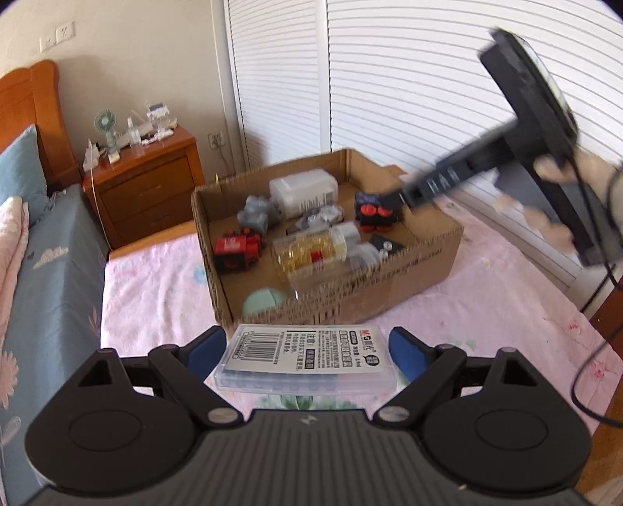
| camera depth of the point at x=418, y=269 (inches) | 11 |
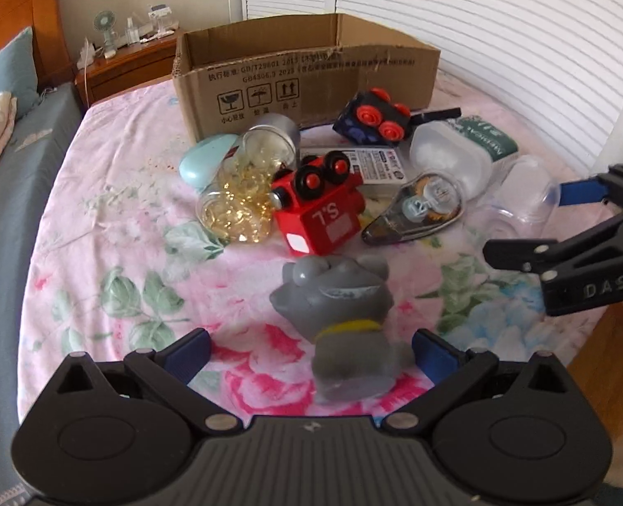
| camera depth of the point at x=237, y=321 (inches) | 6 |
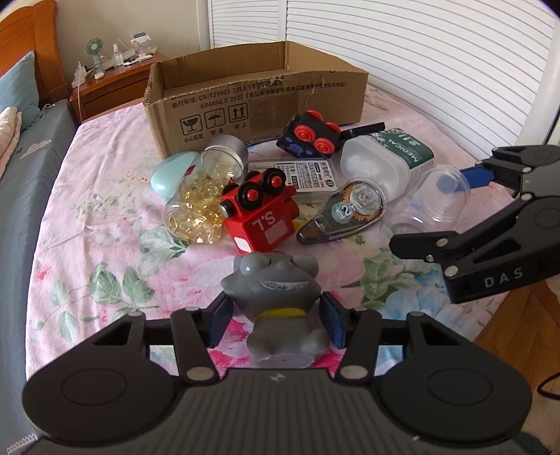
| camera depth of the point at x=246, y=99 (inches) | 9 |
